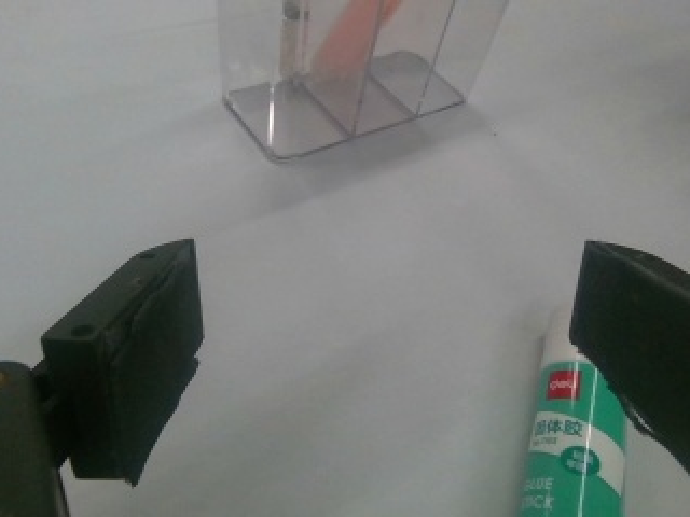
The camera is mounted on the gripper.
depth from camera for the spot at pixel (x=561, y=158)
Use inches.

9.8

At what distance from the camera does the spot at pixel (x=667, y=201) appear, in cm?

23.9

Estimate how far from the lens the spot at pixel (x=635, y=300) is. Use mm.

80

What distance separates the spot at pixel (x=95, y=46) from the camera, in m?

0.251

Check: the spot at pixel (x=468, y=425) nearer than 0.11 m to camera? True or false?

False

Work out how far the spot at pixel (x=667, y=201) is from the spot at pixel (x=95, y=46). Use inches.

12.3

